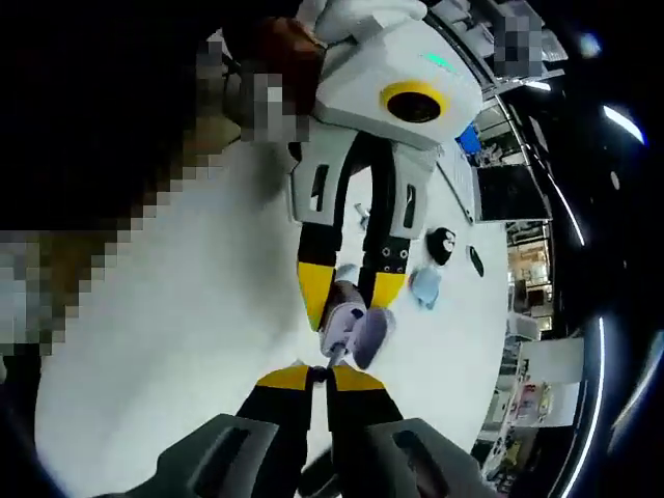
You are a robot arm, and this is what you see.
1. which one closer to camera, the spot at (495,361) or the case located at (355,330)?
The case located at (355,330)
2. which one closer to camera, the spot at (334,220) or the spot at (288,251)?
The spot at (334,220)
3. which one closer to camera, the earbud located at (334,359) or the spot at (233,277)?
The earbud located at (334,359)
4. which one closer to camera, the spot at (439,365) or the spot at (160,384)?
The spot at (160,384)
5. the depth at the spot at (185,219)?
About 14.1 cm
